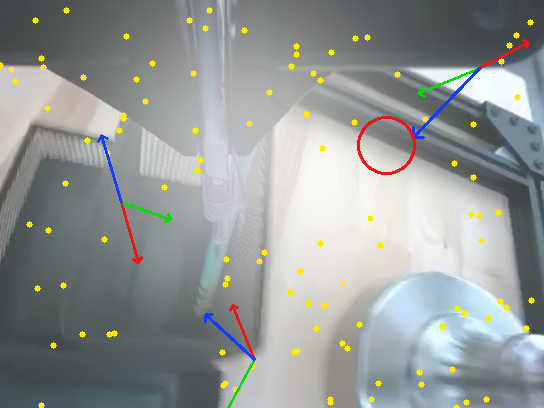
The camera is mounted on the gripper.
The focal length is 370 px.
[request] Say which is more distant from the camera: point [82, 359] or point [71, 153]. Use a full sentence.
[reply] Between point [71, 153] and point [82, 359], the one that lies farther from the camera is point [71, 153].
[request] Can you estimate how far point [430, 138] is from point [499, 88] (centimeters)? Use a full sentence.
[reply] The estimated distance from point [430, 138] to point [499, 88] is 15.6 centimetres.
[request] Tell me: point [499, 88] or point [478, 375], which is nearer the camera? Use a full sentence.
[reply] When point [499, 88] and point [478, 375] are compared by distance to the camera, the closer is point [478, 375].
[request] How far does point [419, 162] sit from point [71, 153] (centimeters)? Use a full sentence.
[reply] The estimated distance from point [419, 162] to point [71, 153] is 26.0 centimetres.
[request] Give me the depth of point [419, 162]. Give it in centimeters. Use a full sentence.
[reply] In camera coordinates, point [419, 162] has a depth of 31.0 centimetres.
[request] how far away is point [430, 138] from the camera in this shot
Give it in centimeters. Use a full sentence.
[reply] Point [430, 138] lies at roughly 30.6 centimetres from the camera.
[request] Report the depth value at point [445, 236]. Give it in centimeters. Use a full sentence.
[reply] From the lens, point [445, 236] is about 28.5 centimetres away.
